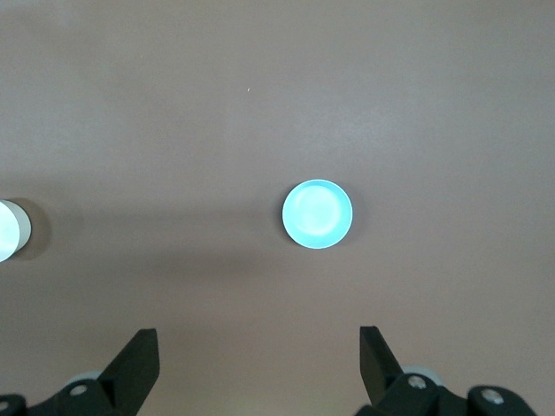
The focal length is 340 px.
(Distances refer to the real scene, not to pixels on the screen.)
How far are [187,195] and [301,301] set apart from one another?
0.294 m

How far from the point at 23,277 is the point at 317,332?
1.911 ft

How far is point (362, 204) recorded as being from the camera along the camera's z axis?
2.048ft

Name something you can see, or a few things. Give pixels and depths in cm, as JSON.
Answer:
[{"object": "blue bowl", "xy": [317, 213], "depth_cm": 62.2}, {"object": "white bowl", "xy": [7, 228], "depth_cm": 60.0}]

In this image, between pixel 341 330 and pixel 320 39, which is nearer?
pixel 320 39

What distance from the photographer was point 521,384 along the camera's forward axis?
657 millimetres

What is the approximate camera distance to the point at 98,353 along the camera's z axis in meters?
0.682

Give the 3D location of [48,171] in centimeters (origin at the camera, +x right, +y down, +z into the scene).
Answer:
(-42.8, -6.9, 64.0)

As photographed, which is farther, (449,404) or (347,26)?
(347,26)

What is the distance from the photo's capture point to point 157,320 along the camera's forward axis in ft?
2.195

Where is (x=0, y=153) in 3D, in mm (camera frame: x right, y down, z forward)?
(-516, -101, 639)

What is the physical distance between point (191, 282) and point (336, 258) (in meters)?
0.280

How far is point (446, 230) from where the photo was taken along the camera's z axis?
24.56 inches

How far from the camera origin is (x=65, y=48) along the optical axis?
610mm

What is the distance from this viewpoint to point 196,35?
23.53 inches

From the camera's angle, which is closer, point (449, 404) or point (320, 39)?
point (449, 404)

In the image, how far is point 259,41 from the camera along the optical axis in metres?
0.595

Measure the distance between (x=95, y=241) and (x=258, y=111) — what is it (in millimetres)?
395
